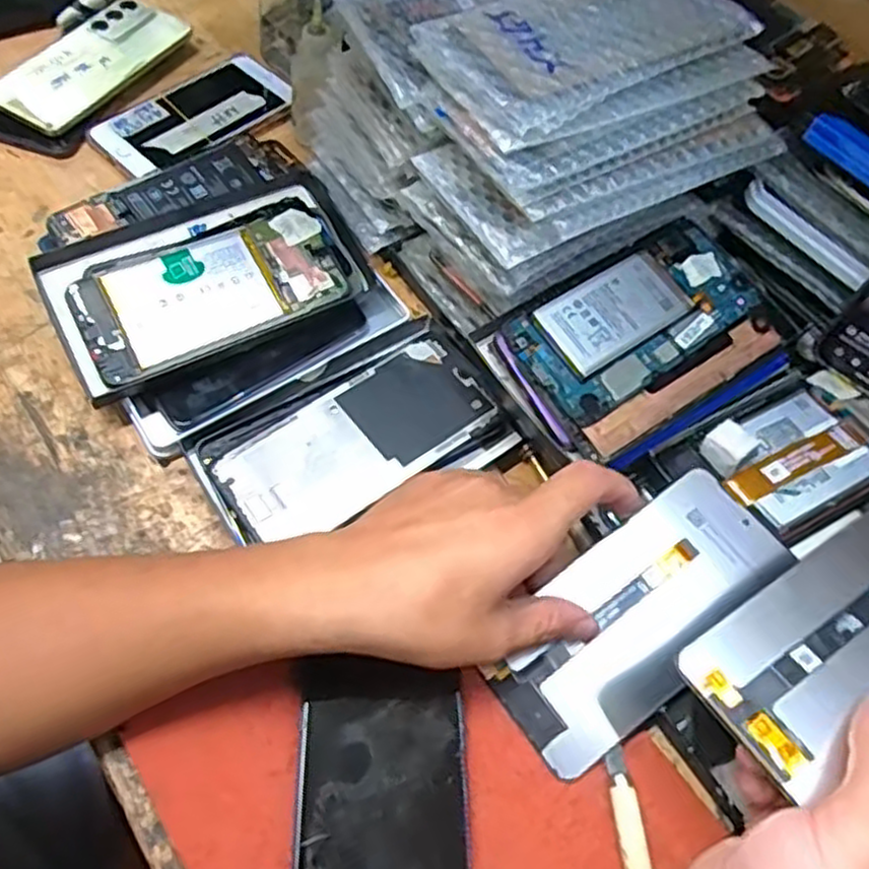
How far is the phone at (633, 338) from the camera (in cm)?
41.8
